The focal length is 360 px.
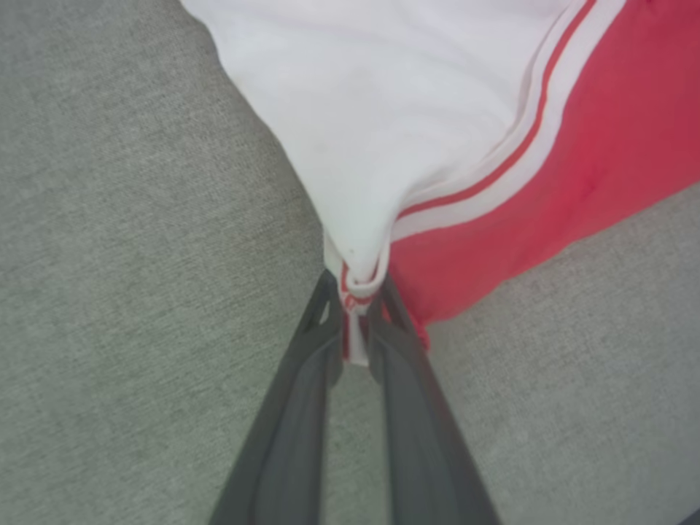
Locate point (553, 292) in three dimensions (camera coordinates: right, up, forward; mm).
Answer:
(81, -12, 137)

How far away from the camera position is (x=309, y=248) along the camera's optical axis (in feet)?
0.427

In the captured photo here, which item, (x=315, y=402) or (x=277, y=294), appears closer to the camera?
(x=315, y=402)

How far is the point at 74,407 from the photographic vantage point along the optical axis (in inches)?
4.93

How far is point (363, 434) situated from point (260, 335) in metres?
0.052

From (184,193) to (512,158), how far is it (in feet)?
0.397

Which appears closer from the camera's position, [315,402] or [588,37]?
[315,402]

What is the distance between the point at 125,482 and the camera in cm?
12.6

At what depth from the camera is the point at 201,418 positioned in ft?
0.418

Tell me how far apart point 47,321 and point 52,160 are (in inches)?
2.26

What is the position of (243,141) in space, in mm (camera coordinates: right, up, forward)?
(-39, 44, 130)

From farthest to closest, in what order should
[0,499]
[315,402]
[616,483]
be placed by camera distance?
[616,483] > [0,499] > [315,402]

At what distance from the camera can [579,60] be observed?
13.2cm

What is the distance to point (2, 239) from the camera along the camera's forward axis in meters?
0.126

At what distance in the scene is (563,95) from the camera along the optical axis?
0.131 meters

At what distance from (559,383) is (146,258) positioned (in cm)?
16.4

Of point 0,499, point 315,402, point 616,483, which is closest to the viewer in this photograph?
point 315,402

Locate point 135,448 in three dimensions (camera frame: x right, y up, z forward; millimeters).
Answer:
(-74, -64, 126)

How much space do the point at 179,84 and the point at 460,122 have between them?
0.104 m

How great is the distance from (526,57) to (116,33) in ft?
0.515

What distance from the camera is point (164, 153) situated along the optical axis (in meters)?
0.129

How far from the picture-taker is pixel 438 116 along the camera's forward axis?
0.125 metres

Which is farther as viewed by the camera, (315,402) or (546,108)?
(546,108)
